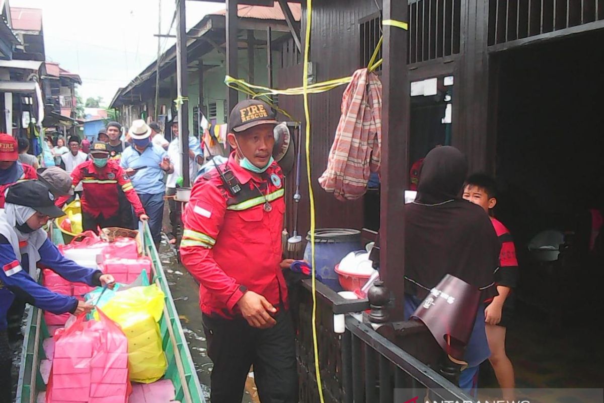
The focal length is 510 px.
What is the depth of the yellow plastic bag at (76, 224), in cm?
743.8
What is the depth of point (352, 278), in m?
3.111
